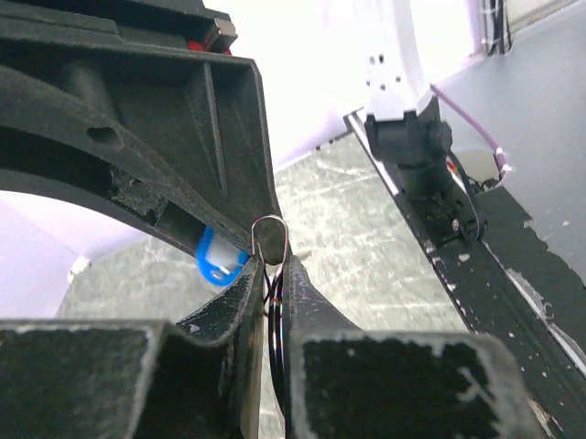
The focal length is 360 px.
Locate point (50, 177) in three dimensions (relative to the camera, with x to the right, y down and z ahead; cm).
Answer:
(-7.7, -1.4, 11.3)

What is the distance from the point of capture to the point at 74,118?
0.097m

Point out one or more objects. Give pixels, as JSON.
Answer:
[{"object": "keyring", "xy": [270, 236]}]

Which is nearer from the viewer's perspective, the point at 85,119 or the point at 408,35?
the point at 85,119

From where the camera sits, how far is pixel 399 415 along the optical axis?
1.25 inches

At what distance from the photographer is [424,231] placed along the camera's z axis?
462 millimetres

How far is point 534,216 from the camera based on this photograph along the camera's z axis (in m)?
0.407

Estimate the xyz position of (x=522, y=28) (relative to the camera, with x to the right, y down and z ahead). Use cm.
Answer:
(42.7, -35.9, 65.9)

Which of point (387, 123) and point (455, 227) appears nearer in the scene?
point (387, 123)

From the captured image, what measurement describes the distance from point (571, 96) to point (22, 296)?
1.015 m

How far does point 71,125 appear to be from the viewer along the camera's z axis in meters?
0.098

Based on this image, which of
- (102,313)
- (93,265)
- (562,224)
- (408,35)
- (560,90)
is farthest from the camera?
(93,265)

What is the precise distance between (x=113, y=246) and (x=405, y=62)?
787 millimetres

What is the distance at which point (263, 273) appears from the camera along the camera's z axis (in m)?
0.125

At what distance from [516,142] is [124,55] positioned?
0.533 meters

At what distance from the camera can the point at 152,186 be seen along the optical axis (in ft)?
0.378

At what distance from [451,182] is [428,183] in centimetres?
4.1

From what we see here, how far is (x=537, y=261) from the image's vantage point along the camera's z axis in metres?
0.372
